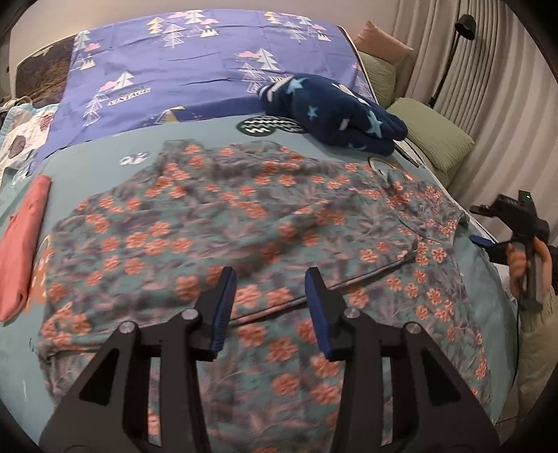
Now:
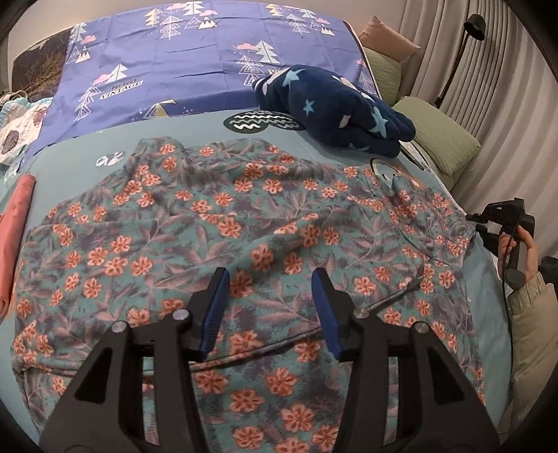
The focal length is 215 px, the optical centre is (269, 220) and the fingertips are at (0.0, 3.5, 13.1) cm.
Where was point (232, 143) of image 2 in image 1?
[248, 145]
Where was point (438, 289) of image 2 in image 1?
[432, 263]
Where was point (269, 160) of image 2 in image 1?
[281, 158]
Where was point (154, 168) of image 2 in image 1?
[182, 165]
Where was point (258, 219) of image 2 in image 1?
[279, 205]
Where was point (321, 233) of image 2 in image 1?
[331, 215]
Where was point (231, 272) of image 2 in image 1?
[263, 243]
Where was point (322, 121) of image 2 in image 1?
[325, 125]
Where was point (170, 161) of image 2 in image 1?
[196, 159]
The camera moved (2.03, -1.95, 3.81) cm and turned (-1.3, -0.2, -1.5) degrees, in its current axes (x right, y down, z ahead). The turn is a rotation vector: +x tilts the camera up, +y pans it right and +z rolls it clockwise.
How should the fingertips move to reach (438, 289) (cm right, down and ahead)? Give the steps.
In image 1: (432, 263)
Lens distortion: too large to triangulate
Depth by eye ≈ 15.9 cm
Right of the camera ≈ 17.1 cm
Down from the camera ≈ 7.0 cm
From the fingertips = (right, down, depth) - fingertips = (17.1, 7.0, 15.9) - (0.0, 3.5, 13.1) = (17.1, 3.5, 2.8) cm
Between the fingers? no
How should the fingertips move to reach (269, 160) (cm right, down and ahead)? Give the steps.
In image 1: (281, 158)
Lens distortion: small
With the camera's turn undone = (281, 158) rotated by (1.3, 0.2, 1.5) degrees = (284, 153)
Disparity in x = 284 - 269 = 15 px
Pixels from centre = 284 - 269 = 15 px
Depth = (focal length * move right - pixels from centre * move ahead) / disparity = (215 * 2.03 - 15 * 3.81) / 15 = (436.45 - 57.15) / 15 = 379.3 / 15 = 25.3 cm
Right of the camera ≈ -0.1 cm
Down from the camera ≈ -7.3 cm
From the fingertips = (right, down, depth) - fingertips = (-0.1, -7.3, 25.3) - (0.0, 3.5, 13.1) = (-0.1, -10.8, 12.2) cm
Between the fingers? no
